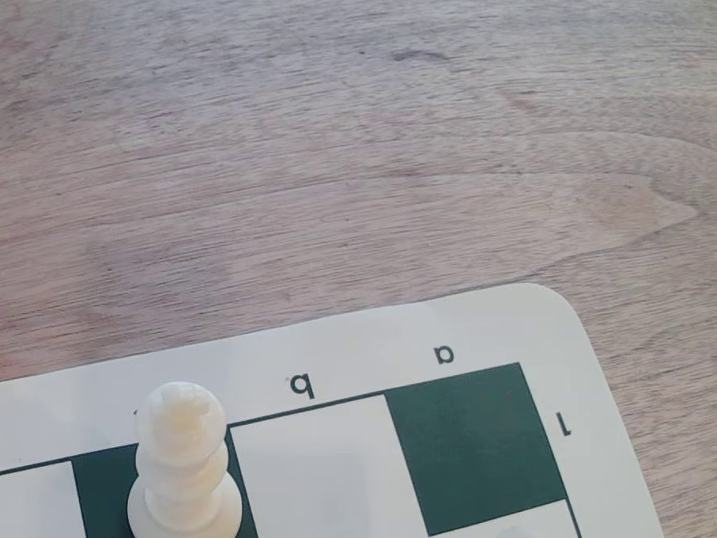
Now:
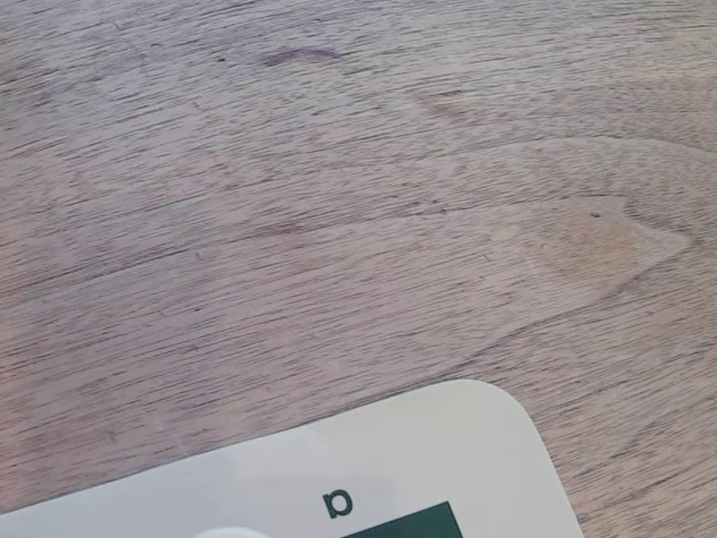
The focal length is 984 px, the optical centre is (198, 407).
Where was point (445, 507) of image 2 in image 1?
[516, 365]
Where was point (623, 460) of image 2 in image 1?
[641, 352]
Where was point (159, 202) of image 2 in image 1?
[320, 146]
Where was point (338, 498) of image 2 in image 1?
[444, 351]
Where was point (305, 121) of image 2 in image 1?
[424, 102]
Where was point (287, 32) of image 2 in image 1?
[409, 38]
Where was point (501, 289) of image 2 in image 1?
[559, 229]
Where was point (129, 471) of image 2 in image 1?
[299, 321]
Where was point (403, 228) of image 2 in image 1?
[491, 181]
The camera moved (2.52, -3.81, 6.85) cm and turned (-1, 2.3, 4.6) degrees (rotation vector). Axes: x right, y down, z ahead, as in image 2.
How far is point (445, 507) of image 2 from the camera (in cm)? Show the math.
Same point in image 1: (516, 365)
Lens distortion: too large to triangulate
Depth ≈ 16.7 cm
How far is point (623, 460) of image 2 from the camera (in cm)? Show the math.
Same point in image 1: (641, 352)
Lens distortion: too large to triangulate
Depth ≈ 17.2 cm
